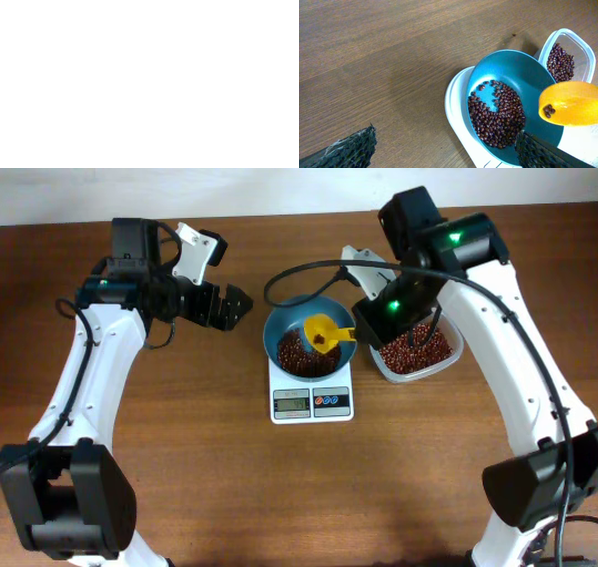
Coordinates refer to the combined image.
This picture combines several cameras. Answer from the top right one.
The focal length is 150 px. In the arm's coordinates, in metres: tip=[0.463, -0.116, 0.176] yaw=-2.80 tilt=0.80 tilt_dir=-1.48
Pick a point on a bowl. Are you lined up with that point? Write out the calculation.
Bowl: pixel (518, 75)
Where the gripper would land if lowered straight down: (422, 134)
Offset right in the picture: about 0.165 m
Offset up in the picture: about 0.105 m
Picture right, in the arm's axes = (cos(yaw), sin(yaw)) = (cos(-2.80), sin(-2.80)) = (-0.942, -0.335)
Picture up, in the arm's axes = (-sin(yaw), cos(yaw)) = (0.335, -0.942)
Move = offset right * picture right + offset up * picture up = 0.165 * (-0.942, -0.335) + 0.105 * (0.335, -0.942) = (-0.120, -0.154) m
Goal = tip + move = (0.463, -0.116) + (-0.120, -0.154) = (0.343, -0.270) m
Distance to move = sqrt((-0.120)^2 + (-0.154)^2) = 0.195 m
Lined up (within 0.02 m)? 0.195 >= 0.02, so no
